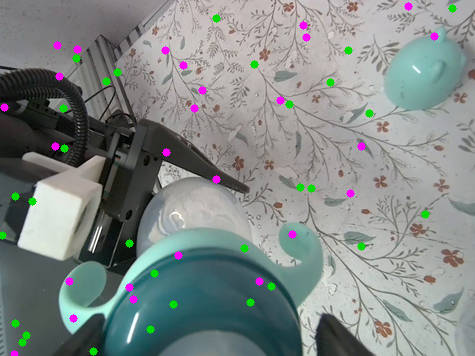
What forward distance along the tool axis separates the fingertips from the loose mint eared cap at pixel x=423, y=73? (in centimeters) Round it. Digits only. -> 22
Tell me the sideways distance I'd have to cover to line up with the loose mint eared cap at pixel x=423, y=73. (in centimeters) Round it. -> right 21
